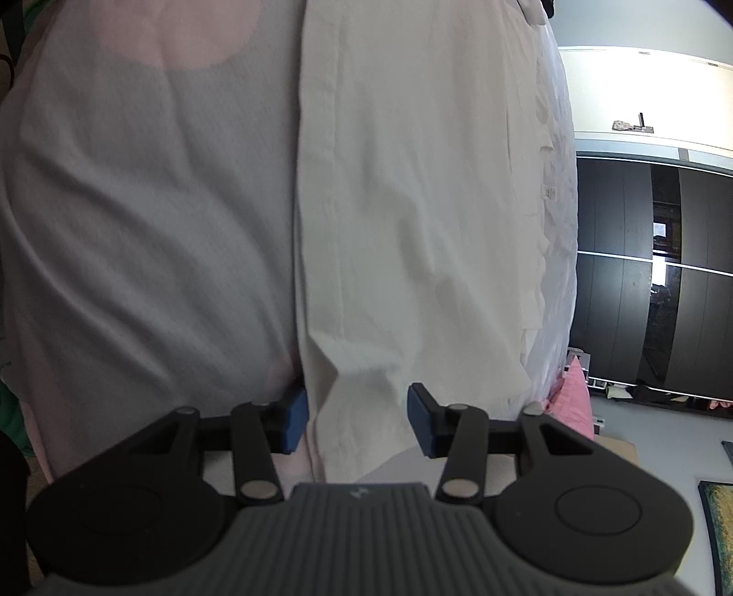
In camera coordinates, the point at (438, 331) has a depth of 220 millimetres.
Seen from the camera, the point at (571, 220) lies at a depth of 1046 millimetres.
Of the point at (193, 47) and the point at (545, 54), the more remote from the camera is the point at (545, 54).
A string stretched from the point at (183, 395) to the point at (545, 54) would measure 1057 millimetres.
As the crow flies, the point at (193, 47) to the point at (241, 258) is 76 millimetres.
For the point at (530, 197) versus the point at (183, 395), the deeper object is the point at (530, 197).
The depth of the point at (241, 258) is 108 millimetres.
